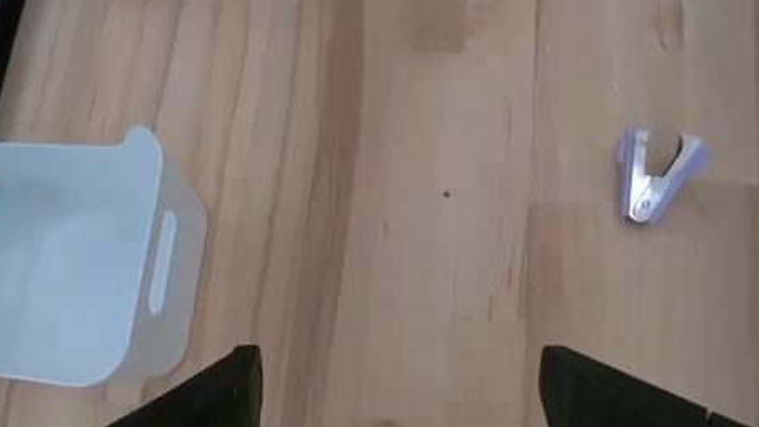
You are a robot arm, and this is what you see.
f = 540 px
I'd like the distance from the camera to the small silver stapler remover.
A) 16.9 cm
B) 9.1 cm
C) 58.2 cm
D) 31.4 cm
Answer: D
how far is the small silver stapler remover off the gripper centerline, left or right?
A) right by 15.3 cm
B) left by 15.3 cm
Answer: A
